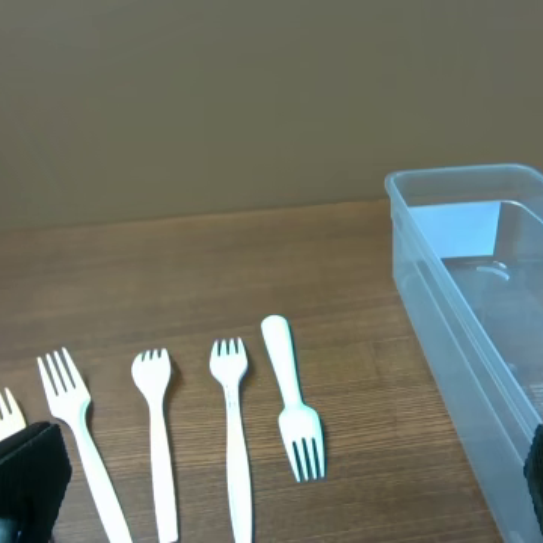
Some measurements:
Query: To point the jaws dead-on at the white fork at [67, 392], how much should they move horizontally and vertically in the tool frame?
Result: 0.171 m left, then 0.163 m down
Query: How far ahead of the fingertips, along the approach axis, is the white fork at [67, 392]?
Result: 0.211 m
